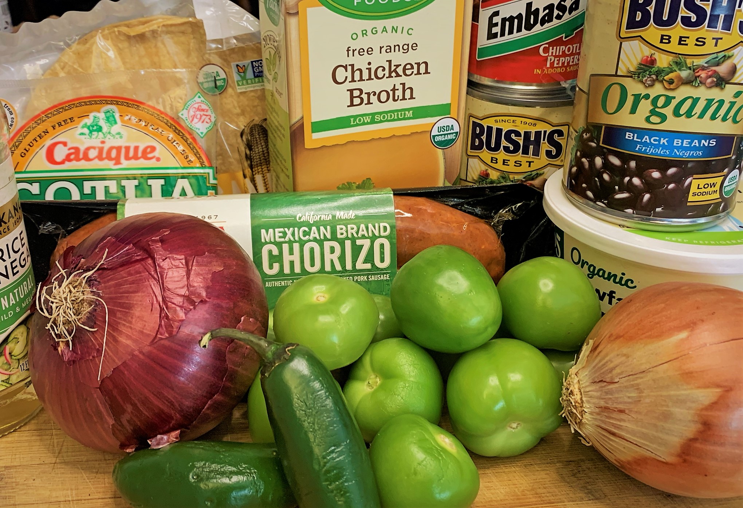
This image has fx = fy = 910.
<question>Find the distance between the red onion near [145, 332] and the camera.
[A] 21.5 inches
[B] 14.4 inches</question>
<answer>B</answer>
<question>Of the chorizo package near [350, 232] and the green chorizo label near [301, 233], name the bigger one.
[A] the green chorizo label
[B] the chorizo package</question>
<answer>B</answer>
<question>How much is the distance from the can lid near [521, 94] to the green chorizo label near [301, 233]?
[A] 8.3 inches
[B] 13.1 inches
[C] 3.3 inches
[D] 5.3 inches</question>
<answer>D</answer>
